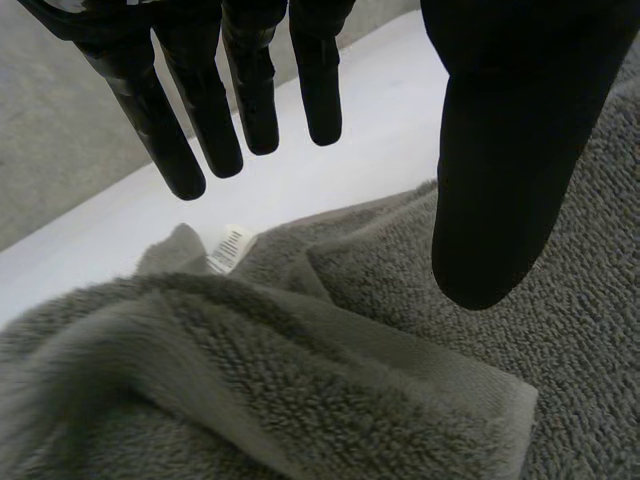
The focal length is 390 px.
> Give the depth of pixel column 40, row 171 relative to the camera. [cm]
57.0 cm or so.
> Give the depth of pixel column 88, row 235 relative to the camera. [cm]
47.8 cm or so.
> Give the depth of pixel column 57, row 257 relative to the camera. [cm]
45.9 cm or so.
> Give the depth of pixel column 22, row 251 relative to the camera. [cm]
52.6 cm or so.
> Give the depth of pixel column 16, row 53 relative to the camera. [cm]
52.3 cm or so.
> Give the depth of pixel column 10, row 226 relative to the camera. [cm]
56.5 cm or so.
